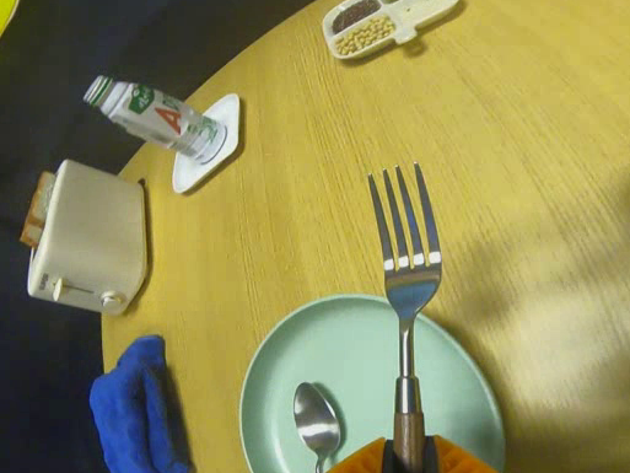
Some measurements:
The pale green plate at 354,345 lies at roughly 0.246 m from the camera.
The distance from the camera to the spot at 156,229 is 0.511 m.
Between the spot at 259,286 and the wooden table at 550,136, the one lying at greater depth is the spot at 259,286.
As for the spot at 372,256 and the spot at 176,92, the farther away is the spot at 176,92.
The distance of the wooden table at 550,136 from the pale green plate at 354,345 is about 0.199 m.
